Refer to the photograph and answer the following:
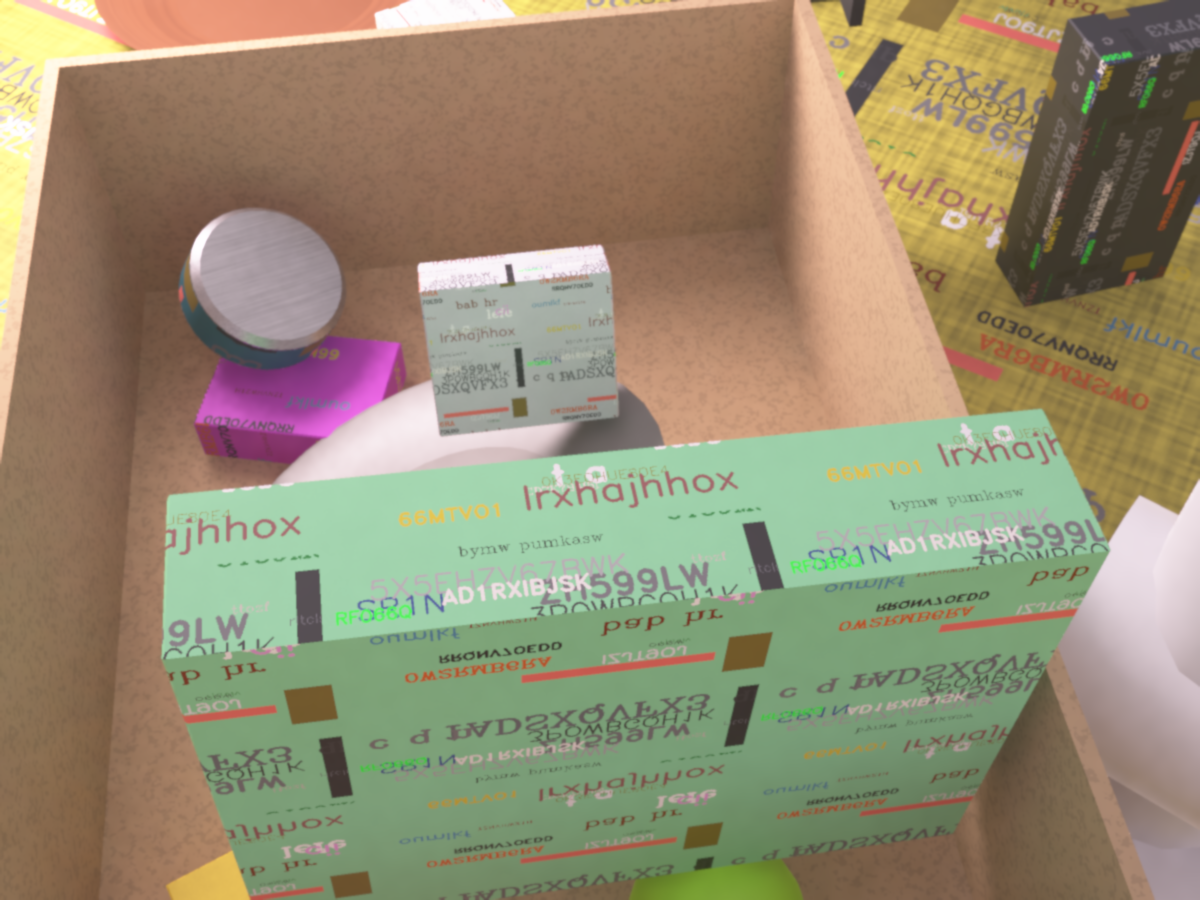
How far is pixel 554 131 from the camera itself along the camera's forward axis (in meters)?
0.800

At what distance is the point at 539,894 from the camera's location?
0.628m

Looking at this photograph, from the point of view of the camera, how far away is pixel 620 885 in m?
0.630

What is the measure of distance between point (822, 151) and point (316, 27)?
1.474 feet

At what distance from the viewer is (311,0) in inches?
40.56

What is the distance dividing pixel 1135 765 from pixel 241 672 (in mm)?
350

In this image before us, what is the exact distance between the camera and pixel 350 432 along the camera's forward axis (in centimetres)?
74.8

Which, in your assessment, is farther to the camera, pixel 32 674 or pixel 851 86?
pixel 851 86

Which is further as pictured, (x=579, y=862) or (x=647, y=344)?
(x=647, y=344)

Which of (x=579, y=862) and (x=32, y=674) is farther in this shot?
(x=32, y=674)

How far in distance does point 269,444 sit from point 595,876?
0.328 meters

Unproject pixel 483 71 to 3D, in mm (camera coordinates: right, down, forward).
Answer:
(-63, -205, 760)

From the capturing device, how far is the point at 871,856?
25.08 inches

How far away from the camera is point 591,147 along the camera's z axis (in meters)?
0.813

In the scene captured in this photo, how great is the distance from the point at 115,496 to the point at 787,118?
16.65 inches

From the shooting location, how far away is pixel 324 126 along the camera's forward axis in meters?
0.774

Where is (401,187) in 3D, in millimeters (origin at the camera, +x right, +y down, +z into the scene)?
(-115, -153, 817)

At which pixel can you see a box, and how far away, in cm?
[296,399], 76.5 cm
